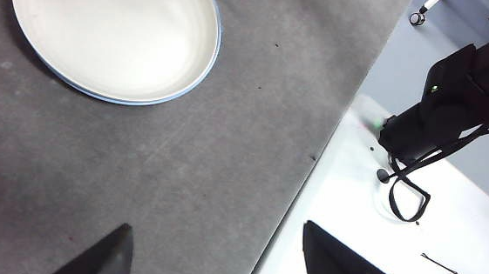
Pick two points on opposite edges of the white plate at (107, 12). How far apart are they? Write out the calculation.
Real span ≈ 21.1 cm
Edge pixels: (16, 17), (218, 17)
Span in pixels = 218 - 16 = 202 px
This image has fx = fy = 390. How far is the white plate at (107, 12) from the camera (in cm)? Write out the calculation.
Distance from the camera = focal length * real span / span in pixels = 390 * 21.1 / 202 = 40.7 cm
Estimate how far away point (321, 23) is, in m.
0.583
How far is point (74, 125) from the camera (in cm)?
36.6
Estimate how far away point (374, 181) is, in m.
0.493
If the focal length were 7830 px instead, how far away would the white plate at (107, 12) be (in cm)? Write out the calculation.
Distance from the camera = focal length * real span / span in pixels = 7830 * 21.1 / 202 = 817.9 cm
